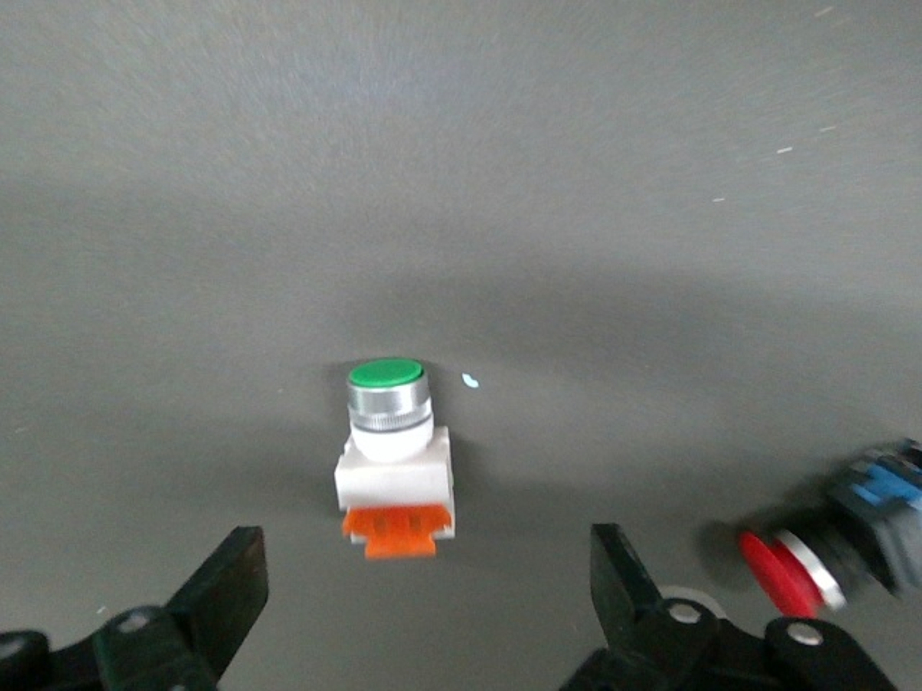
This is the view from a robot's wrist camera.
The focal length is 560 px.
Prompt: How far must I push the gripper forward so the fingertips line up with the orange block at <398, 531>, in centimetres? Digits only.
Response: 2.2

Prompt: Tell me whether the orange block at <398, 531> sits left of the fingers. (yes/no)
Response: yes

